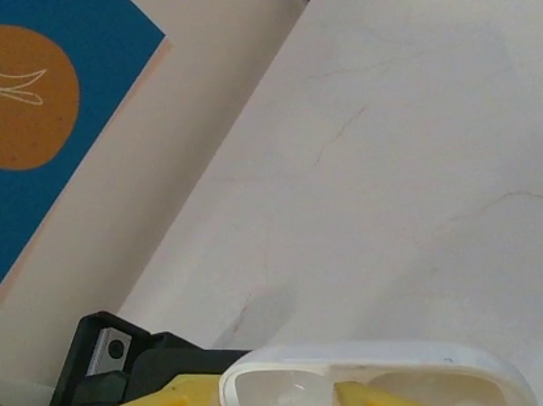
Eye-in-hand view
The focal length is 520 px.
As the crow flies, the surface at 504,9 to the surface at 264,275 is 0.38 m.
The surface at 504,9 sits 0.55 m from the camera.
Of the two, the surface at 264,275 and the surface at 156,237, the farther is the surface at 156,237.
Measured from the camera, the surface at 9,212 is 0.61 m away.
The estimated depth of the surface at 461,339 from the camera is 0.40 m.
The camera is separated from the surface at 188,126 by 0.75 m.
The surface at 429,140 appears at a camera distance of 0.52 m.
